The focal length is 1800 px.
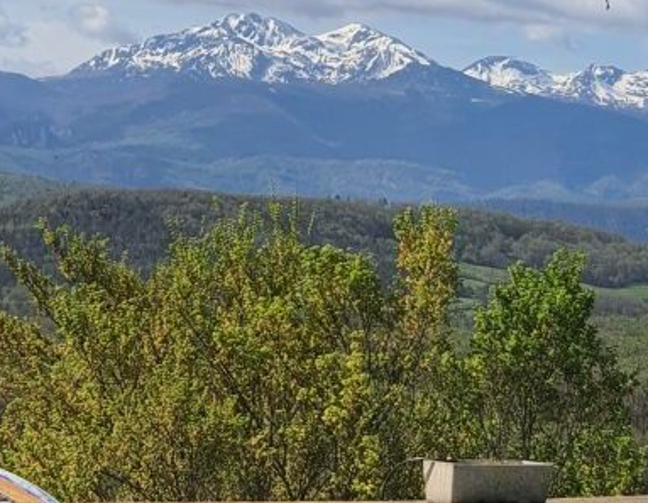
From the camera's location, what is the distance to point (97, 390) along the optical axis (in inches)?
1019

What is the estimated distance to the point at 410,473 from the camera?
26520mm

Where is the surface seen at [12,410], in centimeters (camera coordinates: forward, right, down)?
(3020, -516, 264)

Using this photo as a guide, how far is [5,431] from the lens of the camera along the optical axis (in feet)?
98.0

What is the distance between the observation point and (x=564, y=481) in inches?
1160

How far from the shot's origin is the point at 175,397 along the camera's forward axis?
2349cm

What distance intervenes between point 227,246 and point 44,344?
17.9 feet

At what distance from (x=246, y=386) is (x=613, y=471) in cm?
886

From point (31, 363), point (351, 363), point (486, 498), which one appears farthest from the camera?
point (31, 363)

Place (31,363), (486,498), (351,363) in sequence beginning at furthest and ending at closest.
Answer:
1. (31,363)
2. (351,363)
3. (486,498)

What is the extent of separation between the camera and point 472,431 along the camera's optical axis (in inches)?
1174

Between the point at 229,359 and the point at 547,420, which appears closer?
the point at 229,359

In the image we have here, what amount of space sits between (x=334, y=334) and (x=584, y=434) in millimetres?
6895

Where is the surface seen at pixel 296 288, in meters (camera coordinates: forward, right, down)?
(26.95, -0.40, 0.56)

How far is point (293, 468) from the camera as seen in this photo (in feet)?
82.1

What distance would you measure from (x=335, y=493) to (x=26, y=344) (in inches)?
343

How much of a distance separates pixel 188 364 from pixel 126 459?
5.05 ft

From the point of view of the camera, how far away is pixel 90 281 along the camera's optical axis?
28.0 m

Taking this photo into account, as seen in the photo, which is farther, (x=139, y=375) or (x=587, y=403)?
(x=587, y=403)

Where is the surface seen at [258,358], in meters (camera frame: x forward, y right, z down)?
(24.81, -0.91, 1.47)

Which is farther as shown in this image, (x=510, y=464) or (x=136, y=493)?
(x=136, y=493)

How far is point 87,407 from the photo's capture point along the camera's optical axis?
25850 mm

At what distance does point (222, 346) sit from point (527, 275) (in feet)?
33.9
